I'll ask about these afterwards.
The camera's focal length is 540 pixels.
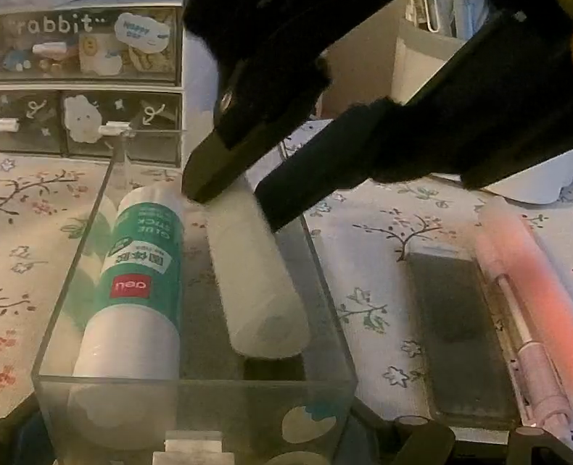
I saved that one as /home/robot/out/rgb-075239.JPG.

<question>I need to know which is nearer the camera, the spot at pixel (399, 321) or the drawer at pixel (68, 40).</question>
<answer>The spot at pixel (399, 321).</answer>
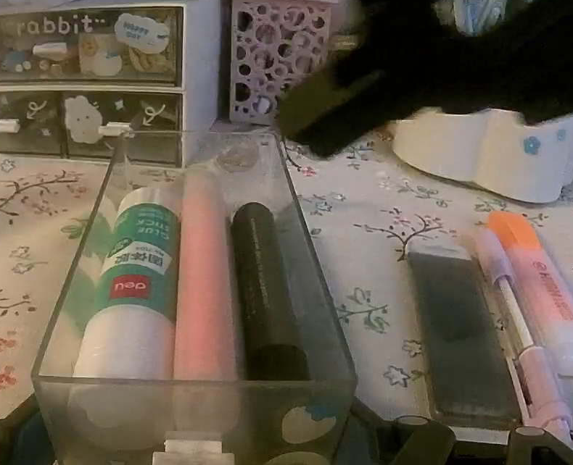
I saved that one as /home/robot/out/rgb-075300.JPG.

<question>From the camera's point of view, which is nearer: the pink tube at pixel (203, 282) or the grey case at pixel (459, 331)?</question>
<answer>The pink tube is nearer.</answer>
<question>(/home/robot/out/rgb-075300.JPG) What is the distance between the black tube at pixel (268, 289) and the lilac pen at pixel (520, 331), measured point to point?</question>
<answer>Looks like 10.4cm.</answer>
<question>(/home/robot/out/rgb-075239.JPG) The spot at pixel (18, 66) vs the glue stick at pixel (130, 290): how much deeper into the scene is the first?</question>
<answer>12.9cm more distance.</answer>
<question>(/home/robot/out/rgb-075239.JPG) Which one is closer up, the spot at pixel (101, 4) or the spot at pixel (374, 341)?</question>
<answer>Pretty sure it's the spot at pixel (374, 341).</answer>
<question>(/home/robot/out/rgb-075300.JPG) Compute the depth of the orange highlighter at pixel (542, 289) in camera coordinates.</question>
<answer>It's about 21.3cm away.</answer>
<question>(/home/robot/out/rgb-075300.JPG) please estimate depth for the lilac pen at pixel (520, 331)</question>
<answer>It's about 19.4cm away.</answer>
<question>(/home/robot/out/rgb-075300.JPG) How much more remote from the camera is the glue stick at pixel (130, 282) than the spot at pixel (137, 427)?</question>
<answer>My estimate is 4.3cm.</answer>
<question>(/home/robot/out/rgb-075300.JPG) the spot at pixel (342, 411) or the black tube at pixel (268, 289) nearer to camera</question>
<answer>The spot at pixel (342, 411) is closest.</answer>
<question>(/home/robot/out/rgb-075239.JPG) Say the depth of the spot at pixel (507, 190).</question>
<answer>Estimated at 30.8cm.</answer>
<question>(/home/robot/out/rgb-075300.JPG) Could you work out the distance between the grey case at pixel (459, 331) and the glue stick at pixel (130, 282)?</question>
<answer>About 12.4cm.</answer>
